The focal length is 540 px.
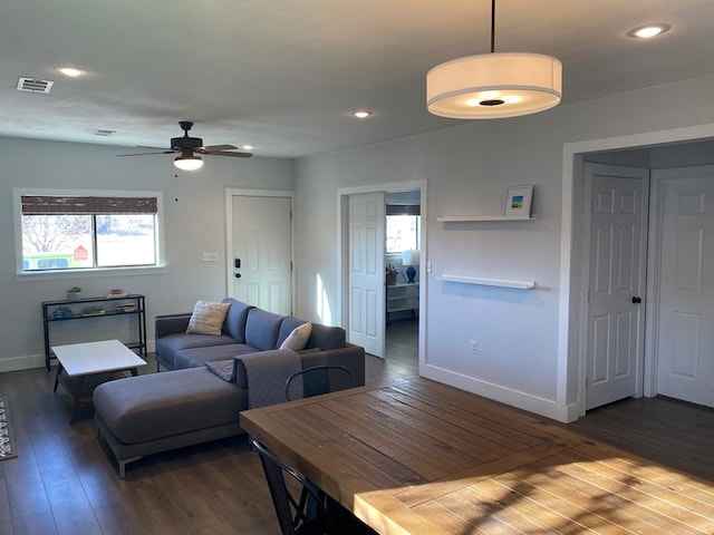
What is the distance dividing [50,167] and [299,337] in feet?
12.7

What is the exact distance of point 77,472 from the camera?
345 centimetres

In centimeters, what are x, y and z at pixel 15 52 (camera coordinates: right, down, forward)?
(-183, -115, 291)

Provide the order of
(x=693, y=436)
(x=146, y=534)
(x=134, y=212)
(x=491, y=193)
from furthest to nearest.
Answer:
(x=134, y=212) > (x=491, y=193) > (x=693, y=436) > (x=146, y=534)

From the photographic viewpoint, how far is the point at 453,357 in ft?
17.2

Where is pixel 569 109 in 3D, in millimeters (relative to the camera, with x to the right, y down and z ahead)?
(1600, -1188, 4090)

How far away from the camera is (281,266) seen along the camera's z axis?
769cm

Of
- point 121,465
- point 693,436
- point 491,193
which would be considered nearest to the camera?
point 121,465

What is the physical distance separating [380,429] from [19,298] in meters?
5.32

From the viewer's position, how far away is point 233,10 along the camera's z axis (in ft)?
7.68

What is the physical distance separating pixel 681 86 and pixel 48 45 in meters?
3.70

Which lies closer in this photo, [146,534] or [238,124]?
[146,534]

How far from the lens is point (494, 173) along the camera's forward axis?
471cm

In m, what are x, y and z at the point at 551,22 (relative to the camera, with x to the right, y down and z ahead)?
(0.89, -1.12, 2.48)

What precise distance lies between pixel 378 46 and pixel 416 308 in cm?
635

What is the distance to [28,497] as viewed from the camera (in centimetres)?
312

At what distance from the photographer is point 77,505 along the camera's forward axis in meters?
3.03

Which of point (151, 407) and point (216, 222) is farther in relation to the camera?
point (216, 222)

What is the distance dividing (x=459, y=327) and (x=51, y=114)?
4.02 metres

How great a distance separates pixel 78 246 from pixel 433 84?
5804mm

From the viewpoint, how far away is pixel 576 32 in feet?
8.55

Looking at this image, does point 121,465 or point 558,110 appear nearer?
point 121,465

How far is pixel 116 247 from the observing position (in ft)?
21.6
